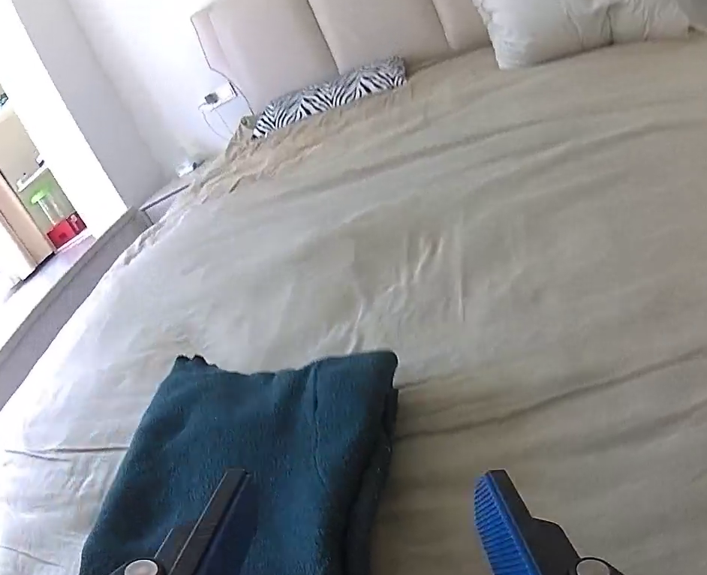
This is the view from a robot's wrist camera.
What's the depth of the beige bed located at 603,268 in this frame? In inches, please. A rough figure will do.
about 13 inches
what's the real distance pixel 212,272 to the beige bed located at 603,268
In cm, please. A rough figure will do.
about 52 centimetres
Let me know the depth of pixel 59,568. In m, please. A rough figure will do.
about 0.29 metres
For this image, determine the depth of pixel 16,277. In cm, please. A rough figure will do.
about 227 centimetres
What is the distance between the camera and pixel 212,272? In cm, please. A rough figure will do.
about 66 centimetres
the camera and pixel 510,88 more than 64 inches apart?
nope
